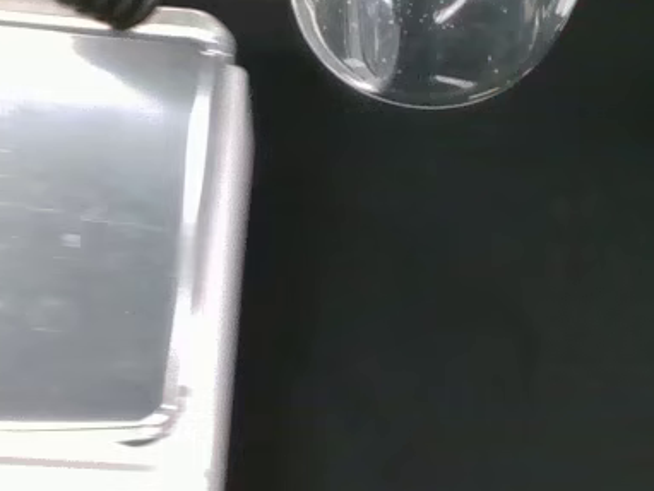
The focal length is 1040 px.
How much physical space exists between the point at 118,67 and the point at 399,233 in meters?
0.124

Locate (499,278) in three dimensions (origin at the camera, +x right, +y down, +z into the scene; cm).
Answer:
(6.6, 1.3, 40.2)

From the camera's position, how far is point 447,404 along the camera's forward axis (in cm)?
38.2

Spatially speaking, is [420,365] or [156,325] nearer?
[156,325]

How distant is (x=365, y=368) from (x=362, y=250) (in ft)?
0.156

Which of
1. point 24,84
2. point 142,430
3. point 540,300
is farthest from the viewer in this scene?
point 540,300

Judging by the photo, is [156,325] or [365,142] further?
[365,142]

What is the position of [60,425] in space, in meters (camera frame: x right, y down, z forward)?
(-0.076, 0.052, 0.302)

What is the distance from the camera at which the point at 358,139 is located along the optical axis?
425mm

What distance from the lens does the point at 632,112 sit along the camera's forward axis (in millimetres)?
434

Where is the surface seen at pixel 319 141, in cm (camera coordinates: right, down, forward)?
(-0.3, -4.3, 42.4)

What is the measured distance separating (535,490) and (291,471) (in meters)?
0.087

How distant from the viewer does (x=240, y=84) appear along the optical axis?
14.69 inches

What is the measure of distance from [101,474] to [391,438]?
0.366ft

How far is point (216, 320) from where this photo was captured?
327 mm

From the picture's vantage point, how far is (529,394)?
15.16 inches

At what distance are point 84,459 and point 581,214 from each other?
214mm

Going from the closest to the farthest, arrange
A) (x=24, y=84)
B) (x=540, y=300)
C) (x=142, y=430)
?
(x=142, y=430) → (x=24, y=84) → (x=540, y=300)

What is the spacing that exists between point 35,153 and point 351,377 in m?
0.137

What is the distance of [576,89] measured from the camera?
0.437 m

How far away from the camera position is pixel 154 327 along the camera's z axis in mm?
318

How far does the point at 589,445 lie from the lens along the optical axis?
379 mm
